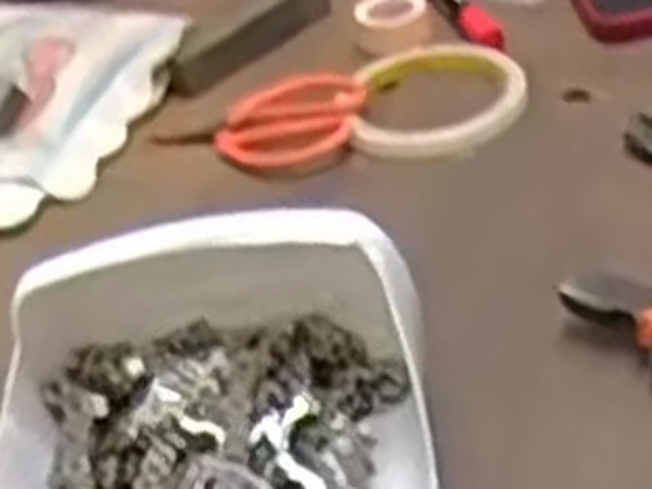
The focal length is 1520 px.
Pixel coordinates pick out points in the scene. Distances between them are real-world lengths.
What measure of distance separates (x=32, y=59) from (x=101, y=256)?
30.3 cm

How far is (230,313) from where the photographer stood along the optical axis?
59.6cm

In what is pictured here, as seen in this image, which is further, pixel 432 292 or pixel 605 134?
pixel 605 134

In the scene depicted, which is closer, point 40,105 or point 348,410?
point 348,410

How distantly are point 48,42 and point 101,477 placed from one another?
34.9 centimetres

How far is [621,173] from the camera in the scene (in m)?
0.700

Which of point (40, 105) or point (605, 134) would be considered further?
point (40, 105)

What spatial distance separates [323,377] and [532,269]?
0.414 ft

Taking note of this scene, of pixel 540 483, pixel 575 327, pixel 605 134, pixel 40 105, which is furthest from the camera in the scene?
pixel 40 105

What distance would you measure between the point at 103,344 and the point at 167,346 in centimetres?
2.6

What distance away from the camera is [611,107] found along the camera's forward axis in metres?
0.751

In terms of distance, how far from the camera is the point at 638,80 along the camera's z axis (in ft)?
2.502

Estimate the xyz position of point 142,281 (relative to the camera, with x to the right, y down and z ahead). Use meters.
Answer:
(-0.070, 0.014, 0.591)

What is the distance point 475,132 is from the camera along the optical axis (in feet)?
2.429

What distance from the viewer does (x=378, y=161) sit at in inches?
29.62

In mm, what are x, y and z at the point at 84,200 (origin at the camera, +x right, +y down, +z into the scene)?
(-119, -21, 770)

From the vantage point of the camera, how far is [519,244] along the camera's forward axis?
2.209 feet

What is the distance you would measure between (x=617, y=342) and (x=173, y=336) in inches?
6.77

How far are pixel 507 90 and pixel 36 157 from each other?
23.9cm

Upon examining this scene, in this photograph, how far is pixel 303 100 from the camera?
2.561ft

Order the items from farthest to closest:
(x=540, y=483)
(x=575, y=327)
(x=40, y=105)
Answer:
1. (x=40, y=105)
2. (x=575, y=327)
3. (x=540, y=483)

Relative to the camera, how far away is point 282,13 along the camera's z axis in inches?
34.20

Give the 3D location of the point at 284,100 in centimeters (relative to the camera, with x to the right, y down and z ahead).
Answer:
(-2.1, -7.3, 78.5)
